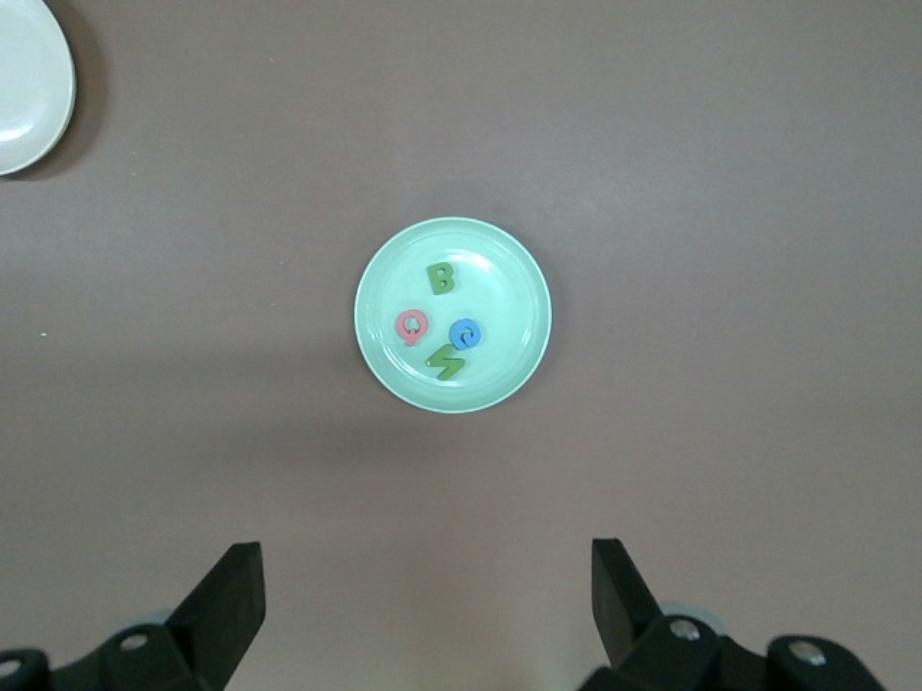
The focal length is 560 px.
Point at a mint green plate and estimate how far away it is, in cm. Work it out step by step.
Position in the image: (453, 298)
Edge pixels: (355, 315), (551, 315)
Size in the image = 551 - 355 = 196 px
Physical size ~ 19.8 cm
Depth = focal length * physical size / size in the image = 560 * 19.8 / 196 = 56.6 cm
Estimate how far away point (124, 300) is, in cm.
59.2
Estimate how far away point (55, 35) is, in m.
0.55
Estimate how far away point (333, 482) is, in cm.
61.7
